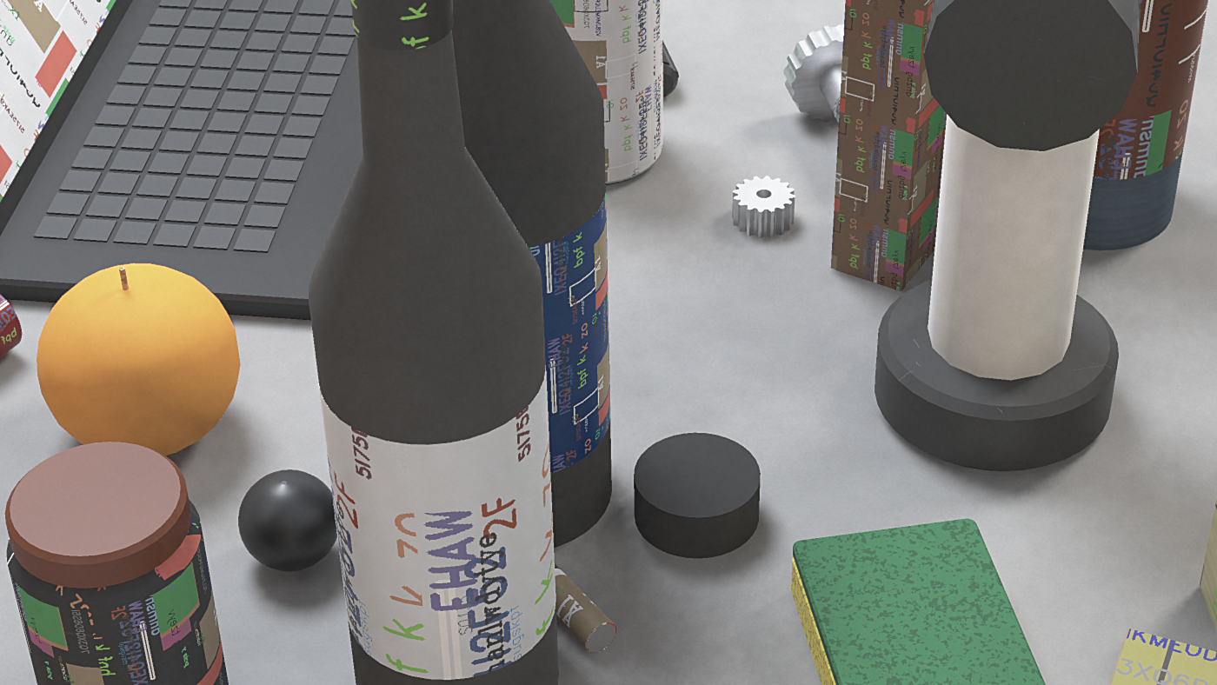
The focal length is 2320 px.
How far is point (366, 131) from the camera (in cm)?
70.9
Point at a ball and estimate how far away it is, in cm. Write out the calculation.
Location: (288, 520)
Edge pixels: (280, 470), (292, 570)
Span in the image = √((292 − 280)² + (570 − 470)²) = 101 px
Physical span ≈ 3.9 cm
Depth = focal length × physical span / span in the image = 2320 × 3.9 / 101 = 89.6 cm
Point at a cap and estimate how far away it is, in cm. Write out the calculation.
Location: (696, 495)
Edge pixels: (634, 495), (759, 495)
Span in the image = 759 − 634 = 125 px
Physical span ≈ 4.9 cm
Depth = focal length × physical span / span in the image = 2320 × 4.9 / 125 = 90.9 cm
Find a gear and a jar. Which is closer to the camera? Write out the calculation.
Gear: pixel (763, 207), depth ≈ 107.9 cm
Jar: pixel (112, 571), depth ≈ 77.8 cm
Comparison: 77.8 < 107.9
Closer to the camera: jar
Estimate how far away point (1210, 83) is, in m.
1.18
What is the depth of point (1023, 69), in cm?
84.3
